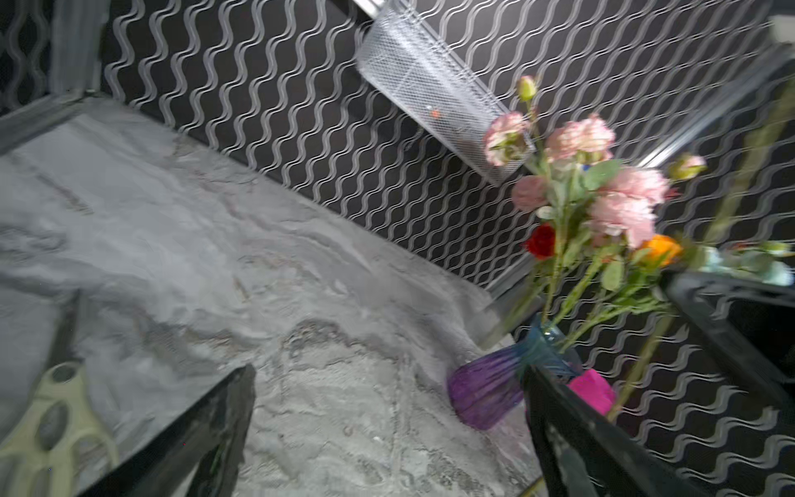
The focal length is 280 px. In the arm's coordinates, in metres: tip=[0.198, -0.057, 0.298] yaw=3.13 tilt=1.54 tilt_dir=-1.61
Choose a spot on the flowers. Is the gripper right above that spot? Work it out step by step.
Flowers: pixel (603, 193)
Where the gripper would land: below the image
Gap right in the image ~ 0.277 m
Gap up in the image ~ 0.308 m
Image right, in the arm's axes = (cos(yaw), sin(yaw)) = (cos(3.13), sin(3.13)) = (-1.000, 0.012)
Image up, in the arm's axes = (-sin(yaw), cos(yaw)) = (-0.012, -1.000)
Move = gap right * image right + gap up * image up = 0.277 * (-1.000, 0.012) + 0.308 * (-0.012, -1.000) = (-0.281, -0.305) m
Goal = tip + move = (0.198, -0.057) + (-0.281, -0.305) = (-0.083, -0.362) m
Length of the move = sqrt((-0.281)**2 + (-0.305)**2) = 0.415 m
Lined up (within 0.02 m)? 0.415 >= 0.02, so no
